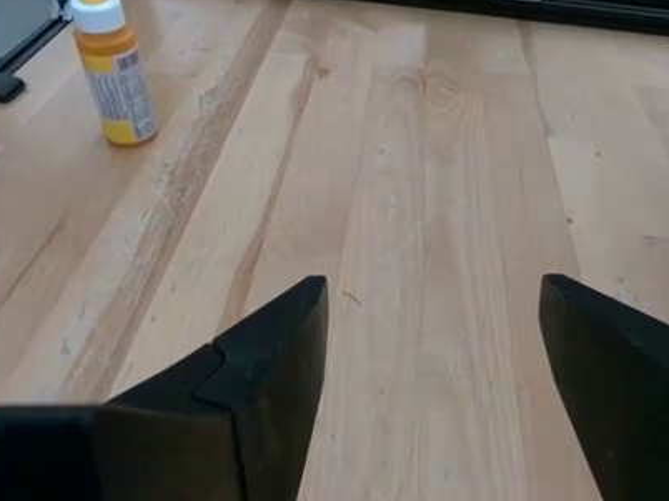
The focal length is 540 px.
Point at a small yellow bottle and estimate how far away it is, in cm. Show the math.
Position in the image: (105, 40)
Endpoints: (82, 57), (135, 41)
Size in pixels = sqrt((135 - 82)^2 + (57 - 41)^2) = 55 px
True size ≈ 3.2 cm
Distance = focal length * true size / size in pixels = 540 * 3.2 / 55 = 31.4 cm
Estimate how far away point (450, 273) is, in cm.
30.8
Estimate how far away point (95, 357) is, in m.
0.25
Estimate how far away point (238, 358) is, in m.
0.07
